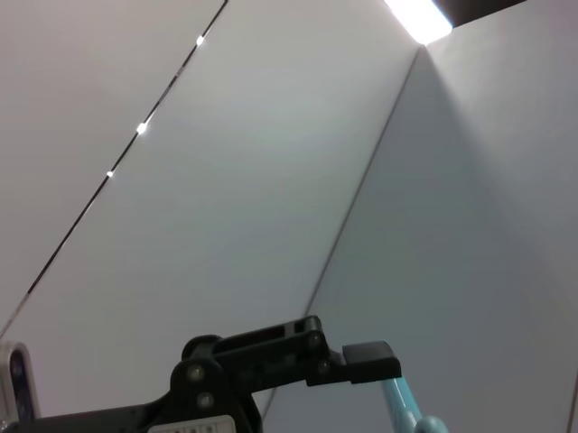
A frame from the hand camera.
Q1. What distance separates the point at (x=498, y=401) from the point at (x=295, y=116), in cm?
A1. 53 centimeters or so.

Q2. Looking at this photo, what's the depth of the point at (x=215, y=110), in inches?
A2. It's 32 inches away.

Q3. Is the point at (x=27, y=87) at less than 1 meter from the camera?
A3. yes

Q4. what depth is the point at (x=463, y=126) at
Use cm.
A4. Close to 82 centimeters.

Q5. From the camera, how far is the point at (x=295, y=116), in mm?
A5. 893 millimeters.

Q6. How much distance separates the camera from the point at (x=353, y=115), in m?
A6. Close to 0.97 meters.

